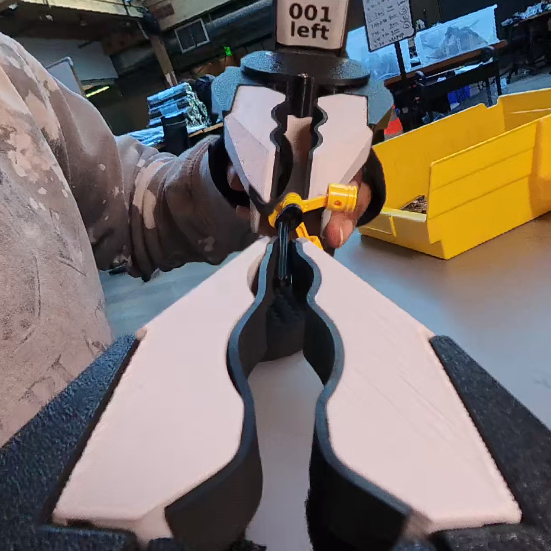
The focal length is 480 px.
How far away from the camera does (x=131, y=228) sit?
0.466m

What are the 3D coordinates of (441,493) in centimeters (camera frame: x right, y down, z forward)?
(2.4, 3.1, 6.5)

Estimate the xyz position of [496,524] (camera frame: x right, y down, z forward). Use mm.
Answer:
(30, 34, 61)

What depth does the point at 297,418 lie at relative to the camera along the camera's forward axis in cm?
32.1

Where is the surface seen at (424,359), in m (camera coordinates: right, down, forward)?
(0.029, 0.016, 0.089)

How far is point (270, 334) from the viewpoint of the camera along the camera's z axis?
1.343 feet

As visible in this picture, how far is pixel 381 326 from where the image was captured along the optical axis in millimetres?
98

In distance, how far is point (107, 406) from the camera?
0.080m

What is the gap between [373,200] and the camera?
0.883 ft

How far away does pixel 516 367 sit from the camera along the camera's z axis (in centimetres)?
29.5

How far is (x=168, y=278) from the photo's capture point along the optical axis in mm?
3236

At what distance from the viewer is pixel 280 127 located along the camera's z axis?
0.677 ft
